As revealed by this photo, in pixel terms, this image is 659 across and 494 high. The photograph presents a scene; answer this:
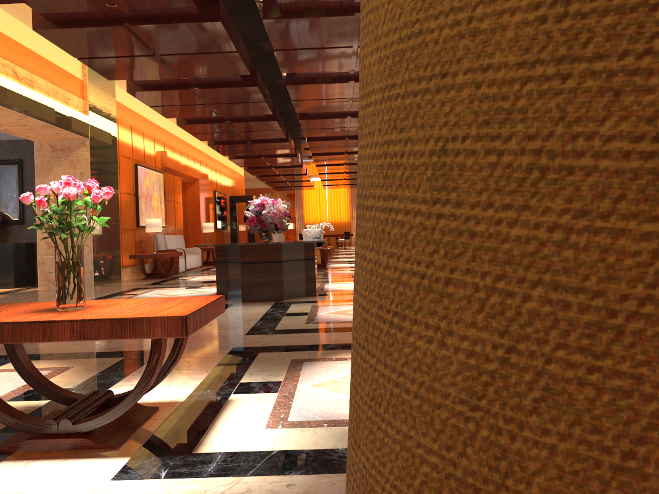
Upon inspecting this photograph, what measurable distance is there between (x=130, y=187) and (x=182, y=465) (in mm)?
11474

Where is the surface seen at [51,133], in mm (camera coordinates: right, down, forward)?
(-4821, -1572, 9876)

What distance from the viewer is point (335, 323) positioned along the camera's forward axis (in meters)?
5.24

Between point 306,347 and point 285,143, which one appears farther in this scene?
point 285,143

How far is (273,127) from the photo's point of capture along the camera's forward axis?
12.9 m

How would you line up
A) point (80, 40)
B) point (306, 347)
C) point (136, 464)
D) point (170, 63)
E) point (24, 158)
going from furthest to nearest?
point (24, 158), point (170, 63), point (80, 40), point (306, 347), point (136, 464)

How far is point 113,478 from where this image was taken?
199cm

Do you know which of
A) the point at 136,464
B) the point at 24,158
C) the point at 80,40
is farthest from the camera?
the point at 24,158

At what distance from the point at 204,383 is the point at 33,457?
112 cm

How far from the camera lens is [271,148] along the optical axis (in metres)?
16.1

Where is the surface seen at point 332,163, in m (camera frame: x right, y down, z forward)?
(0.10, -2.14, 20.15)

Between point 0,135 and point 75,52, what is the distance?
18.2ft

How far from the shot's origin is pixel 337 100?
1057cm

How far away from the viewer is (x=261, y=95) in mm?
9969

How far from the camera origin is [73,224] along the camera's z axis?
248cm

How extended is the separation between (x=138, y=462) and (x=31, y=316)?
74cm

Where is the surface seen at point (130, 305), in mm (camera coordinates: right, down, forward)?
(-904, 369, 2596)

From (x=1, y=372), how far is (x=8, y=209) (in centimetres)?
911

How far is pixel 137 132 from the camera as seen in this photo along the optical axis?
1329 centimetres

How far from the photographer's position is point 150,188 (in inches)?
549

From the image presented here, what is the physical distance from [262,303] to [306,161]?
19.5 m

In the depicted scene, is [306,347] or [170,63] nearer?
[306,347]

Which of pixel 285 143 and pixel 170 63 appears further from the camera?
pixel 285 143
